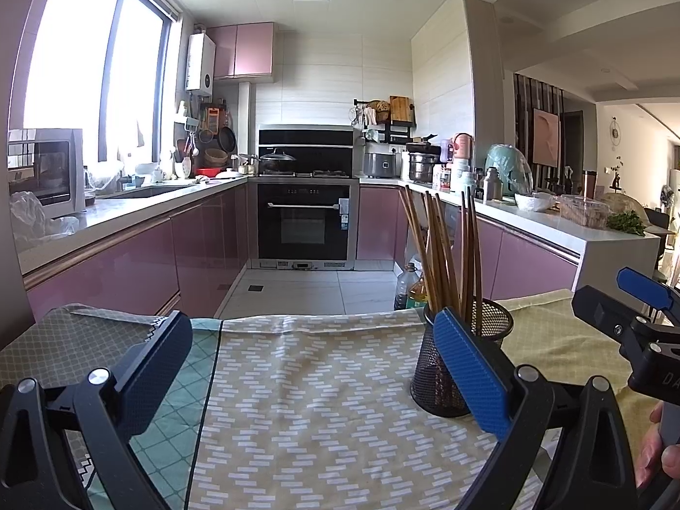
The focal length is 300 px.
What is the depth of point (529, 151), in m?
2.897
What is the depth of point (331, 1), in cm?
195.9
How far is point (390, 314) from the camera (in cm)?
39.9
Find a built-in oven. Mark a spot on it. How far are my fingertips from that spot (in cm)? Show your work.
Where the fingertips would meet: at (311, 304), depth ≈ 13.1 cm
Built-in oven: at (303, 219), depth ≈ 247.4 cm
Ahead = object depth - fingertip depth = 247.4 - 13.1 = 234.3 cm
Right of the fingertips ≈ -6.8 cm
Down from the fingertips ≈ -8.5 cm
Straight-line distance = √(ahead² + right² + down²) = √(234.3² + (-6.8)² + (-8.5)²) = 234.6 cm
